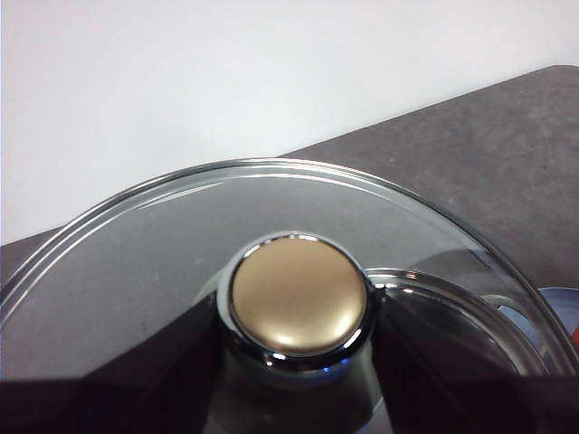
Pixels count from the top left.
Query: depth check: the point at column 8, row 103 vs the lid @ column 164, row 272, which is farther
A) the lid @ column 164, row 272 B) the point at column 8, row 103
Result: B
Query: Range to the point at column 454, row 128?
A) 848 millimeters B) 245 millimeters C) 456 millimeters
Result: A
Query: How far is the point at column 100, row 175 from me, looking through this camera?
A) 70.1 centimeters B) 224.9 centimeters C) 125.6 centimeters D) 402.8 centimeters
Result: A
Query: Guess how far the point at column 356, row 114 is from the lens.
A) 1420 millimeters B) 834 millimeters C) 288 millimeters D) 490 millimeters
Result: B
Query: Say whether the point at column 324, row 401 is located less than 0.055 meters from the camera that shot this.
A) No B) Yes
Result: A
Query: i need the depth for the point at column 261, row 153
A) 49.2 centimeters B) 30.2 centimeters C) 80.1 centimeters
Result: C
